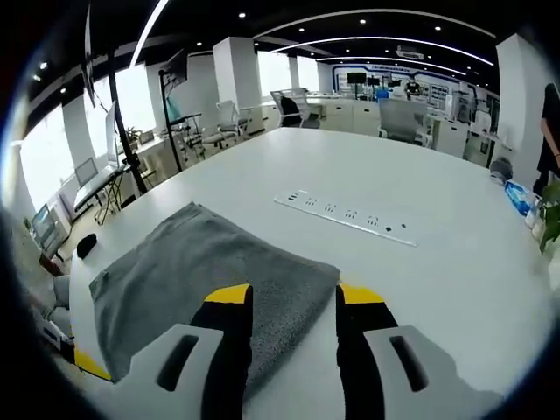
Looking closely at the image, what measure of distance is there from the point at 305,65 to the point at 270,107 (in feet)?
14.066

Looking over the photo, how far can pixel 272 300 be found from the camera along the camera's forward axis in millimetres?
200

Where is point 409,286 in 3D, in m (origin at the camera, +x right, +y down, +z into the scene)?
(0.159, 0.109, 0.189)

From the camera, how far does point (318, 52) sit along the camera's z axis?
16.828ft

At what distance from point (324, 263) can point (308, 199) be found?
0.167 meters

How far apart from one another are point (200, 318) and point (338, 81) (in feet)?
24.872

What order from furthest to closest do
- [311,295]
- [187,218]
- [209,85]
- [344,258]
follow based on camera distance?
[209,85]
[187,218]
[344,258]
[311,295]

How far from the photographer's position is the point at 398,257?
23.1cm

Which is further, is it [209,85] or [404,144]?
[209,85]

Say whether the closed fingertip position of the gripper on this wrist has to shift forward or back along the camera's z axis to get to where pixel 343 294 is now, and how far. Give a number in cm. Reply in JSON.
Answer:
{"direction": "back", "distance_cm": 3.6}

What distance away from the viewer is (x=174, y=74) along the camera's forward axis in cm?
116.2

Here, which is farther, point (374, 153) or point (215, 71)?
point (215, 71)

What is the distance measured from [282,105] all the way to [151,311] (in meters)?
2.476

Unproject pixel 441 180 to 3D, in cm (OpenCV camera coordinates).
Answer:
(43.2, -6.6, 39.4)

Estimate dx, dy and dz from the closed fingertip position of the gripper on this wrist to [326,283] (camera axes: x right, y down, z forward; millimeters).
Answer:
(35, 45, 85)

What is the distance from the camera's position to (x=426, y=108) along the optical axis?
5.078 feet

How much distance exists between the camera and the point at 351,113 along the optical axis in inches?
86.81

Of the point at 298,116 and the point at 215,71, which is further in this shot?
the point at 215,71

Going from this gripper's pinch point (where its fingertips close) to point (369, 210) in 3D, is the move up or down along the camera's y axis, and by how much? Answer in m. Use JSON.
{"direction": "up", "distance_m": 0.043}

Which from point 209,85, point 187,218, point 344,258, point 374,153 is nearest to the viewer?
point 344,258

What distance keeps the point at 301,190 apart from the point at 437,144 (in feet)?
7.606

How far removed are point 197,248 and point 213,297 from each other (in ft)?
0.766

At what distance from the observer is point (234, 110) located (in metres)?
2.809

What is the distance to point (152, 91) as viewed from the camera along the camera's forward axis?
2881mm

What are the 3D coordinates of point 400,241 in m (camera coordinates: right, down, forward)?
(0.177, 0.061, 0.255)

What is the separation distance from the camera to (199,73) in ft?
11.462

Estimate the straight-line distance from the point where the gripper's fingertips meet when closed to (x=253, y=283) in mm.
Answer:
122
